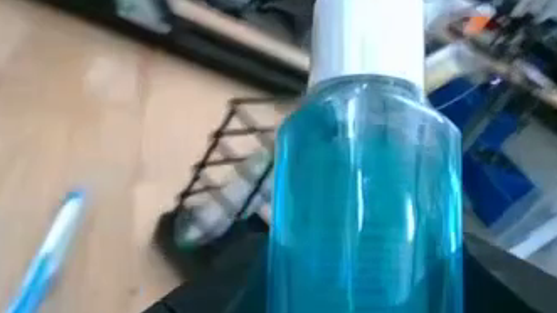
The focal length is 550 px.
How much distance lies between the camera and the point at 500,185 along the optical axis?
303.0 cm

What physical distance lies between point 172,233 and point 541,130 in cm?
496.7

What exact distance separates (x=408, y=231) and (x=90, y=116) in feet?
1.126

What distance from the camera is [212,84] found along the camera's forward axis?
0.541 m

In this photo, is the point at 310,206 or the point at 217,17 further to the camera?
the point at 217,17

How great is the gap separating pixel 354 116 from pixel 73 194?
0.253 meters

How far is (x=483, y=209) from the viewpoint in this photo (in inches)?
117.96

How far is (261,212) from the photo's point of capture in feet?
0.978

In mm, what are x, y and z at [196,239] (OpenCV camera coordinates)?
(-46, 47, 307)

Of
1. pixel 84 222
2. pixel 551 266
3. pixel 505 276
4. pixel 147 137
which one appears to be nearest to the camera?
pixel 505 276

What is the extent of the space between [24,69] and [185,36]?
0.607 ft

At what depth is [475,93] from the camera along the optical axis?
311.9 cm

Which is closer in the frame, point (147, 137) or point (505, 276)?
point (505, 276)

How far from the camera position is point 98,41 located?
19.22 inches

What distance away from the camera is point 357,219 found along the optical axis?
0.087 metres

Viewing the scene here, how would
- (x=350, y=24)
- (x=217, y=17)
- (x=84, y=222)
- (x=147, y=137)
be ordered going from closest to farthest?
1. (x=350, y=24)
2. (x=84, y=222)
3. (x=147, y=137)
4. (x=217, y=17)

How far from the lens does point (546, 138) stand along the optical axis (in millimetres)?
4676

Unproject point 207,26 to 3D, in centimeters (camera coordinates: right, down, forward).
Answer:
(-7.7, -14.4, 61.0)

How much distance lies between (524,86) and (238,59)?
2302mm

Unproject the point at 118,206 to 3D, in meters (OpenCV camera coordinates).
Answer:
(-0.096, 0.030, 0.333)

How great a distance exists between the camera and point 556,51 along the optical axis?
12.698ft

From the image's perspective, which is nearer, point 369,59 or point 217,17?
point 369,59
